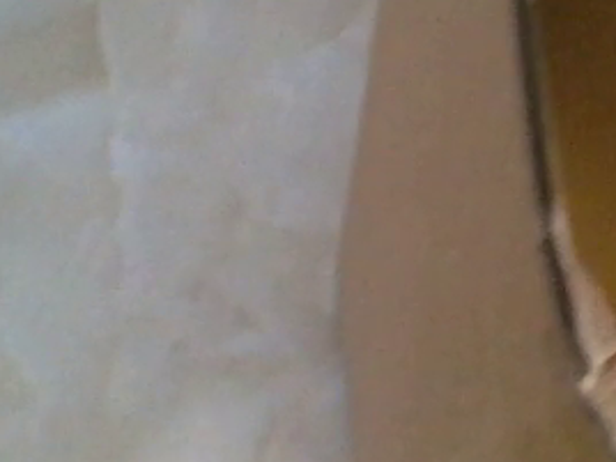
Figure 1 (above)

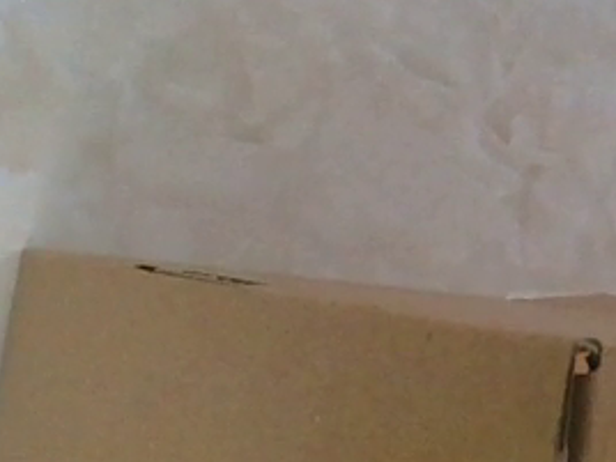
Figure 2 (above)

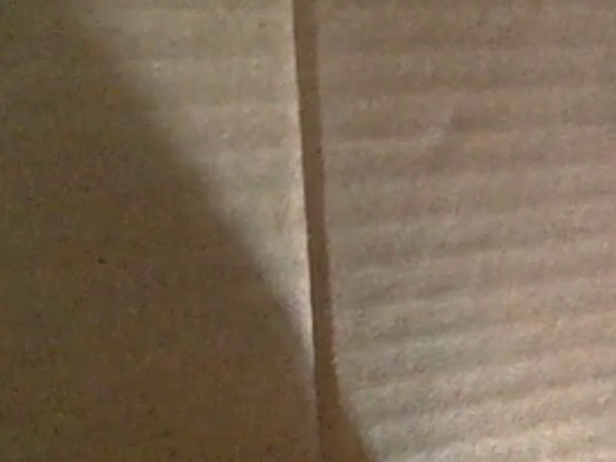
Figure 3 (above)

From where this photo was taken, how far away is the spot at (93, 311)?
The camera is 8.2cm from the spot at (93, 311).
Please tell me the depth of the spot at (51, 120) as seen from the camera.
It's 7.8cm away.
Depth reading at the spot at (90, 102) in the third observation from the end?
Close to 20.2cm.
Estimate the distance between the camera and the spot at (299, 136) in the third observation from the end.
Maybe 20.3cm.
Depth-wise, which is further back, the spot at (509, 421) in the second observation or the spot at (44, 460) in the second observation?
I'd go with the spot at (44, 460) in the second observation.
